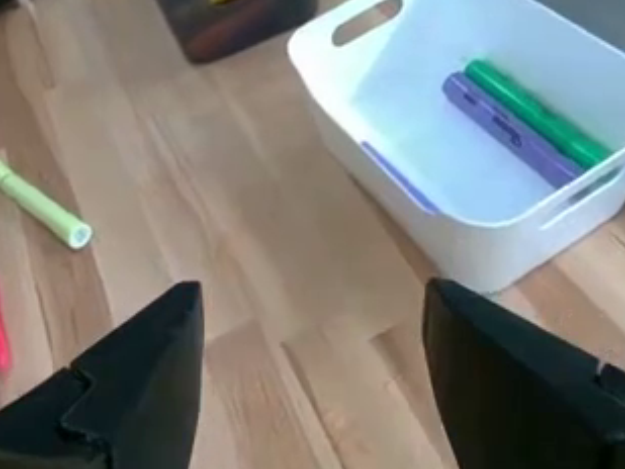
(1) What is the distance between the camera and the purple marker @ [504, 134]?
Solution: 16.9 inches.
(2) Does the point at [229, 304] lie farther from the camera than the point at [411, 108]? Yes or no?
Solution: No.
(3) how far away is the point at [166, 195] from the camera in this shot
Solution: 18.1 inches.
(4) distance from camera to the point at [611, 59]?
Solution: 14.5 inches.
